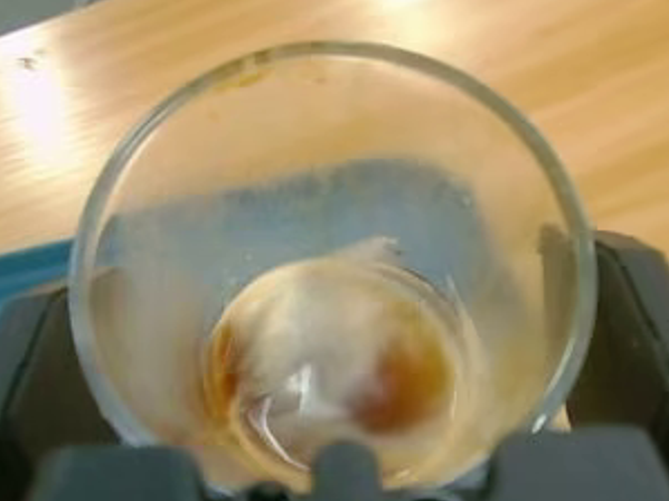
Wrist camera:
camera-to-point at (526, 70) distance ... 31.6 centimetres
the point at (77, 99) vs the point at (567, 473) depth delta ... 27.2 centimetres
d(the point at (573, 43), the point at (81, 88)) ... 23.5 centimetres
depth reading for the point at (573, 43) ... 32.1 centimetres
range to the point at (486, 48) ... 32.3 centimetres
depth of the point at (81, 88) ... 32.8 centimetres
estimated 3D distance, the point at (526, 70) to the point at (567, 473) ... 28.9 centimetres
